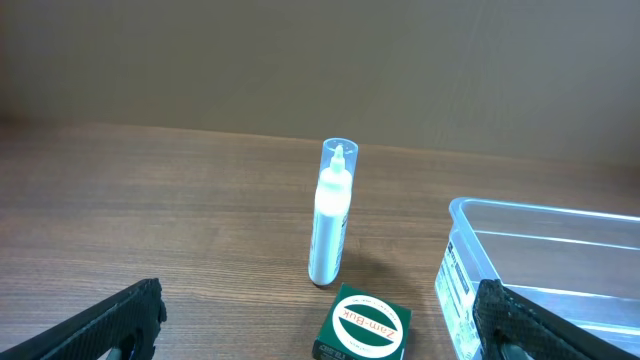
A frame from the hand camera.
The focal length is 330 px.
(1) Relative to the container seen at 561,253, where is the small spray bottle seen at 338,159 along the camera's left/right, up/down and forward/back axes? Use centimeters. Round it. Positive means right and down and forward.
Solution: [-22, -9, -4]
(2) Which side of the image would the container seen at 561,253 move toward on its way to the small green Zam-Buk box seen at 365,326, the left or the right?
Solution: left
(3) in the picture, is the small green Zam-Buk box seen at 365,326 down or up relative to the container seen at 561,253?
Solution: down
(4) Is the small spray bottle seen at 338,159 too wide relative to a 6.7cm gripper opening? Return a boolean.
Solution: False
